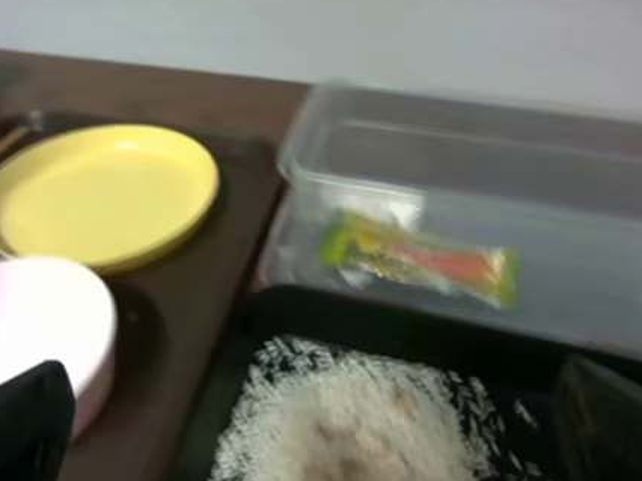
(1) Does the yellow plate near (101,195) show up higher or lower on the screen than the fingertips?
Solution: higher
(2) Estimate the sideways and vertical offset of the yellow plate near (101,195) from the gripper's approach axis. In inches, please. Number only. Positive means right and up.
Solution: [-6.7, -3.0]
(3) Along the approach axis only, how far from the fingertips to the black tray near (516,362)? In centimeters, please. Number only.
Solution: 14.3
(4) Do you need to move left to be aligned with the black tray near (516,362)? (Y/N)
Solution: N
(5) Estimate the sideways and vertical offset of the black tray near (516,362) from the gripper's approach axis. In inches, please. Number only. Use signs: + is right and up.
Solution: [4.6, -4.4]
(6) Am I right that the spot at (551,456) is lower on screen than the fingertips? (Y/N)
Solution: Y
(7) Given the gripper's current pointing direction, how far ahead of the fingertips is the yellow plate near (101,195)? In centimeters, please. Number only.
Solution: 30.8
